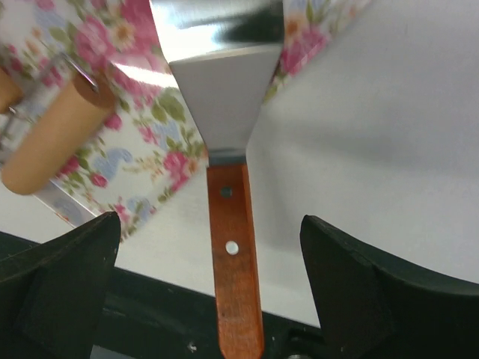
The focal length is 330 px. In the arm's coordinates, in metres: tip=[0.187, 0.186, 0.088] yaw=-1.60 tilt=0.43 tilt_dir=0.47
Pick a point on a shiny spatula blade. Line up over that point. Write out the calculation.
Shiny spatula blade: at (221, 35)
Where the gripper would land: (221, 186)
Error right in the picture ≈ -0.010 m
Error up in the picture ≈ 0.071 m
Picture right, in the arm's axes = (cos(yaw), sin(yaw)) = (cos(-1.60), sin(-1.60)) = (-0.029, -1.000)
Picture up, in the arm's axes = (-sin(yaw), cos(yaw)) = (1.000, -0.029)
Move = error right · picture right + error up · picture up = -0.010 · (-0.029, -1.000) + 0.071 · (1.000, -0.029) = (0.071, 0.008) m
Target = tip + move = (0.187, 0.186) + (0.071, 0.008) = (0.258, 0.194) m
Distance to move = √(0.071² + 0.008²) = 0.071 m
Lined up already (within 0.02 m)? 0.071 ≥ 0.02, so no
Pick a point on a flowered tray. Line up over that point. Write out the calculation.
Flowered tray: at (128, 170)
Where the gripper would land: (221, 186)
Error right in the picture ≈ -0.080 m
Error up in the picture ≈ -0.023 m (measured in the arm's xy plane; from this camera angle, the point appears above the landing spot)
Picture right, in the arm's axes = (cos(yaw), sin(yaw)) = (cos(-1.60), sin(-1.60)) = (-0.029, -1.000)
Picture up, in the arm's axes = (-sin(yaw), cos(yaw)) = (1.000, -0.029)
Move = error right · picture right + error up · picture up = -0.080 · (-0.029, -1.000) + (-0.023) · (1.000, -0.029) = (-0.021, 0.081) m
Target = tip + move = (0.187, 0.186) + (-0.021, 0.081) = (0.166, 0.267) m
Distance to move = √((-0.021)² + 0.081²) = 0.084 m
Lined up already (within 0.02 m)? 0.084 ≥ 0.02, so no
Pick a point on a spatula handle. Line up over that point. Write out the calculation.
Spatula handle: at (240, 332)
Where the gripper would land: (221, 186)
Error right in the picture ≈ 0.018 m
Error up in the picture ≈ -0.075 m
Picture right, in the arm's axes = (cos(yaw), sin(yaw)) = (cos(-1.60), sin(-1.60)) = (-0.029, -1.000)
Picture up, in the arm's axes = (-sin(yaw), cos(yaw)) = (1.000, -0.029)
Move = error right · picture right + error up · picture up = 0.018 · (-0.029, -1.000) + (-0.075) · (1.000, -0.029) = (-0.076, -0.016) m
Target = tip + move = (0.187, 0.186) + (-0.076, -0.016) = (0.111, 0.170) m
Distance to move = √((-0.076)² + (-0.016)²) = 0.078 m
Lined up already (within 0.02 m)? 0.078 ≥ 0.02, so no
